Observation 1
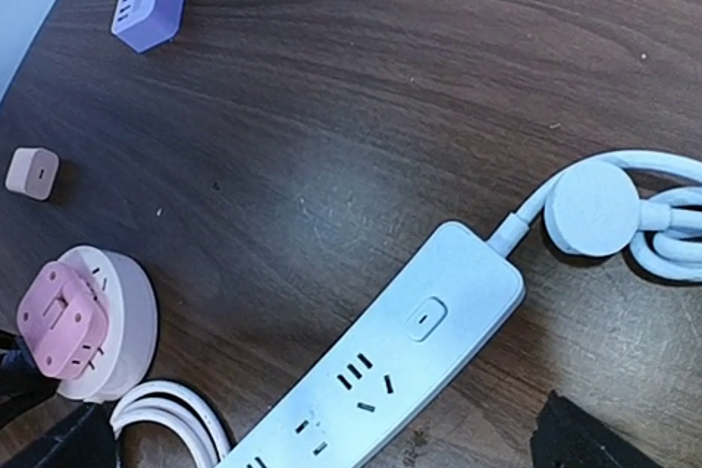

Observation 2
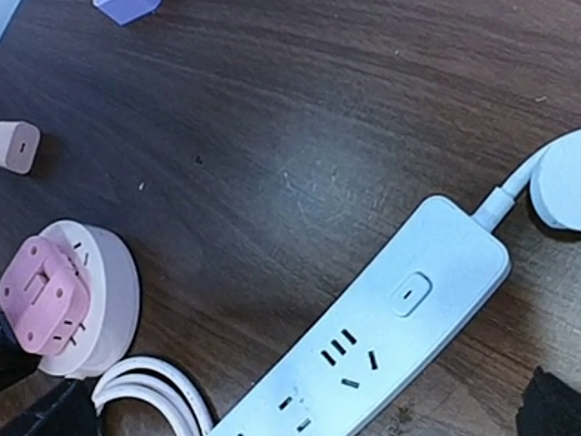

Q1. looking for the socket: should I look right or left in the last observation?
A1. Left

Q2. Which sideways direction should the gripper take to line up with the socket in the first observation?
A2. Left

